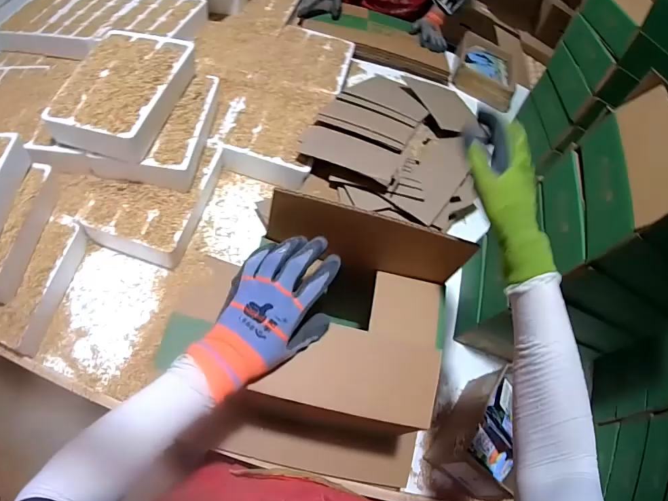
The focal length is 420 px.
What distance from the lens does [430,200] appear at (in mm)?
757

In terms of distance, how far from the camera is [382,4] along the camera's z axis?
1.192m

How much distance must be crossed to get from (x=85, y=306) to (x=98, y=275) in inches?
2.47

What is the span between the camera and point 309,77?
876mm

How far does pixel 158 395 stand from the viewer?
1.122ft

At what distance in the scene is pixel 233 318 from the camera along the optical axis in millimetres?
405

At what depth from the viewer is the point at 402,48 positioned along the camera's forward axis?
1066 mm

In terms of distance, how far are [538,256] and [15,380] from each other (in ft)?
6.358

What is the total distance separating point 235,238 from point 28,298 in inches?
14.82

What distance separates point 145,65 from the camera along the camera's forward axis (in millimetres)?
597

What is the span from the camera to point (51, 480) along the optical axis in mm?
244

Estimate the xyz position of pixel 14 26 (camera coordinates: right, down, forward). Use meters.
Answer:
(-0.756, -0.601, 0.707)

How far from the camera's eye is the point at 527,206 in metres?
0.381

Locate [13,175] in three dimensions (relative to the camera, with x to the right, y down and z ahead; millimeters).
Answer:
(-485, -127, 495)

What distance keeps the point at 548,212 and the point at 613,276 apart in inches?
5.62

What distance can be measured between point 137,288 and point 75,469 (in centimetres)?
42.4

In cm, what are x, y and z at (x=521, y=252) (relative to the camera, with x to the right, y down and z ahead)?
(17.8, 0.0, 36.3)

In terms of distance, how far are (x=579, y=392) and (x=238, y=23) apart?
1031mm
